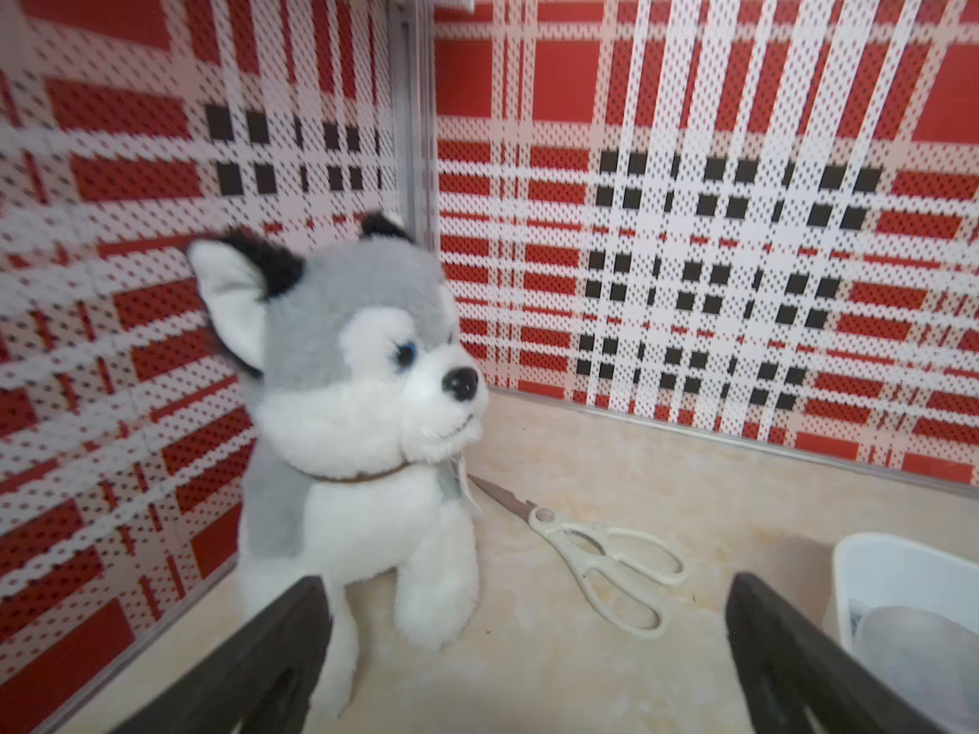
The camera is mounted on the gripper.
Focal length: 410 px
Input: To focus on the scissors instead of the plush dog, should a photographer set the lens farther or nearer?
Output: Farther
Input: If the scissors and the plush dog traded places, would the scissors end up to the left or right of the plush dog?
Output: Left
Input: Which direction, right or left, would you tug the plush dog to get it farther from the middle of the image?
Output: Left
Input: With two side-by-side cameras at this spot, which would have the smaller pixel offset between views: the scissors or the plush dog?
Output: The scissors
